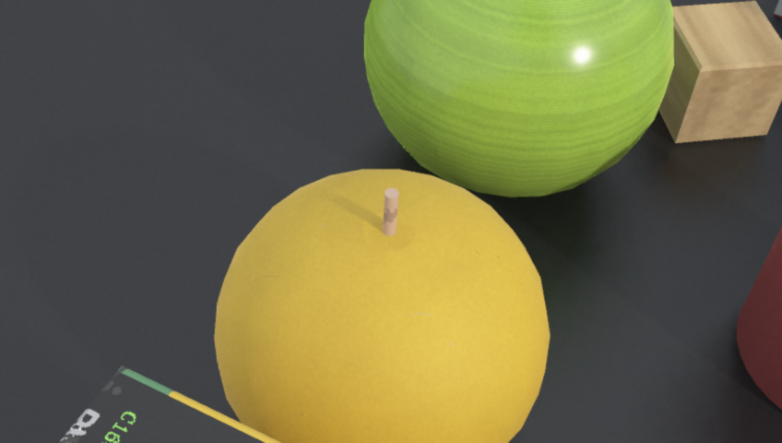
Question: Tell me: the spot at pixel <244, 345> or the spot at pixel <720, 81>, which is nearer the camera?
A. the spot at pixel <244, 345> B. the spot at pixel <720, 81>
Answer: A

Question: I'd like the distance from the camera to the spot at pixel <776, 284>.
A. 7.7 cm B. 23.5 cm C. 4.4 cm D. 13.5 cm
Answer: B

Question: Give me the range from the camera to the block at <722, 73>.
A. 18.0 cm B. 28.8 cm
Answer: B

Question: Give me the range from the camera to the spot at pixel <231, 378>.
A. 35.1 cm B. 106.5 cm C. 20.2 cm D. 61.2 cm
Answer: C

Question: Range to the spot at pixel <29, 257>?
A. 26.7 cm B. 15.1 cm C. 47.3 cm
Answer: A

